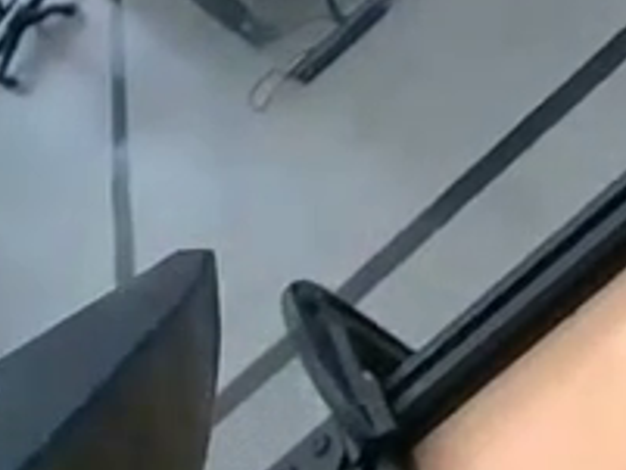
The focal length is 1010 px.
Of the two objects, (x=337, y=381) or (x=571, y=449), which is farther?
(x=337, y=381)

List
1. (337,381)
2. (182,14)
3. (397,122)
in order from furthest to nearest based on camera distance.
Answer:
(182,14), (397,122), (337,381)

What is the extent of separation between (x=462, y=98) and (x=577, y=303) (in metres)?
1.725

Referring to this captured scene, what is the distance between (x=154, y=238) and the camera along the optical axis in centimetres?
277.4

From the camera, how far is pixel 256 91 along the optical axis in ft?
9.107

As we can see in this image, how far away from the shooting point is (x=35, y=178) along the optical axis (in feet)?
12.115

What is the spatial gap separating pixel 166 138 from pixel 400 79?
3.347 feet

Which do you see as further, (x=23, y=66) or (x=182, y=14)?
(x=23, y=66)

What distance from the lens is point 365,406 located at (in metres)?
0.415

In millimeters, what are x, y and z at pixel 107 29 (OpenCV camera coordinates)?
(-816, -820, 3990)

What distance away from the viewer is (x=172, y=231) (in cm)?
271.5

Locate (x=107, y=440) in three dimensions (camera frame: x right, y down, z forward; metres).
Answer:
(-0.016, 0.015, 0.080)

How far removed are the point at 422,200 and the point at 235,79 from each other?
1101 mm

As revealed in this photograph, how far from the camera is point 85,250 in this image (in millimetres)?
3067

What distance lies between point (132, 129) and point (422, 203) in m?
1.545

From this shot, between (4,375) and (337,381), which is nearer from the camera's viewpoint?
(4,375)

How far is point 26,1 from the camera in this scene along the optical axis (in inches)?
188.83

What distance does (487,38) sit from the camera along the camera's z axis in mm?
2110

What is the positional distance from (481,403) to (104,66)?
3552 millimetres

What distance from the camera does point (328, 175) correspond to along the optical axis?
2287mm

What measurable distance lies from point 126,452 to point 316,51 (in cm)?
262.3

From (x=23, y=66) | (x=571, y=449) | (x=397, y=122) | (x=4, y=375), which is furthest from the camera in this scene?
(x=23, y=66)

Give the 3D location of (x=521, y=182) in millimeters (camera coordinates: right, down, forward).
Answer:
(377, -97, 1809)
